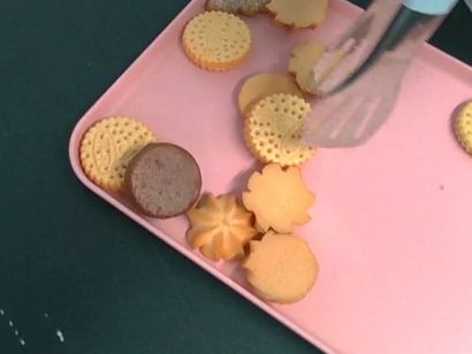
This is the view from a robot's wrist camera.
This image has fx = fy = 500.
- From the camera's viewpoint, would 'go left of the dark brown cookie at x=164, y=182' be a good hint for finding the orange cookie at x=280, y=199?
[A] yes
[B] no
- [B]
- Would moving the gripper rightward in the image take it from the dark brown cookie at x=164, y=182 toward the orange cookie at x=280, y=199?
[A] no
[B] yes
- [B]
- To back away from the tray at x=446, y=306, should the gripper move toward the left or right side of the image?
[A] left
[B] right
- [A]
